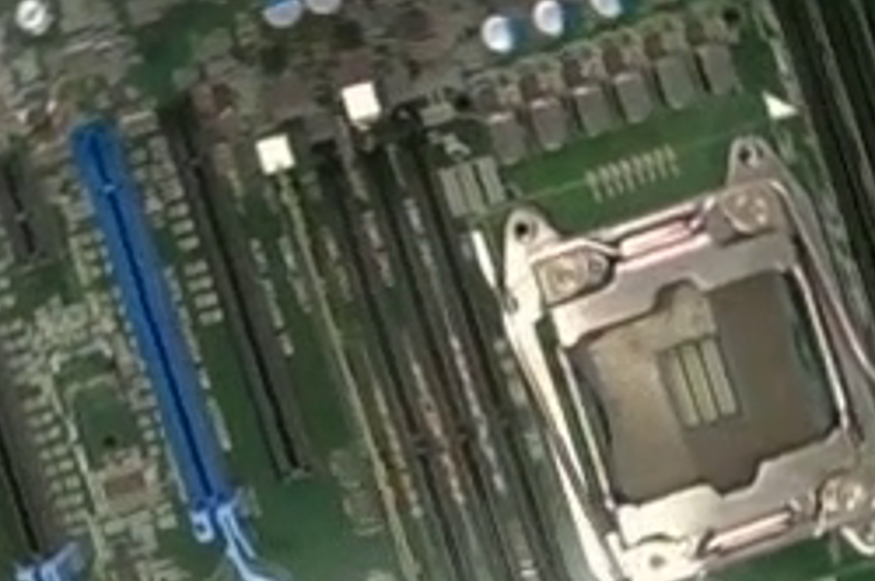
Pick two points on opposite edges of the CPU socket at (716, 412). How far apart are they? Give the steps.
Actual size ≈ 8.2 cm
Edge pixels: (656, 216), (759, 551)
Size in pixels = sqrt((759 - 656)^2 + (551 - 216)^2) = 350 px
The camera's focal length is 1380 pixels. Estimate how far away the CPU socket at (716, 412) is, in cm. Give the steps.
Depth = focal length * actual size / size in pixels = 1380 * 8.2 / 350 = 32.3 cm
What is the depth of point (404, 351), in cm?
32.4
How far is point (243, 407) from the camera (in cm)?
32.3
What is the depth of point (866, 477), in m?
0.324
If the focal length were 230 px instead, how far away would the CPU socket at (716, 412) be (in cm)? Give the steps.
Depth = focal length * actual size / size in pixels = 230 * 8.2 / 350 = 5.4 cm
